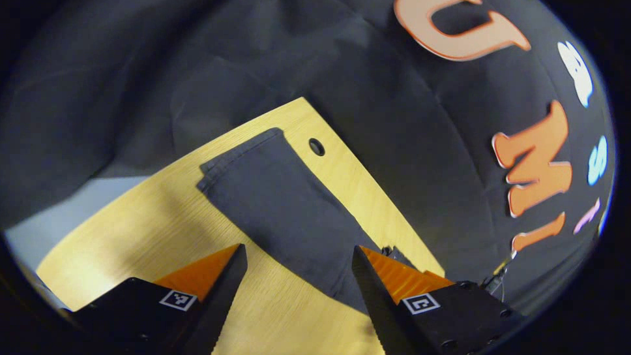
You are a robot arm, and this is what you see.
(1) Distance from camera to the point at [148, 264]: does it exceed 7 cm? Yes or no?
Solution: yes
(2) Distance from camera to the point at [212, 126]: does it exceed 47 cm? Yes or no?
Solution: yes
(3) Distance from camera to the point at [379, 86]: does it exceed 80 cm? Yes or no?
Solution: no
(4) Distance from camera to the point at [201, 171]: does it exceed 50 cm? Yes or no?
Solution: no
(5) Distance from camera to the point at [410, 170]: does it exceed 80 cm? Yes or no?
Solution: no
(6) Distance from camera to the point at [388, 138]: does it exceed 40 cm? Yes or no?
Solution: yes
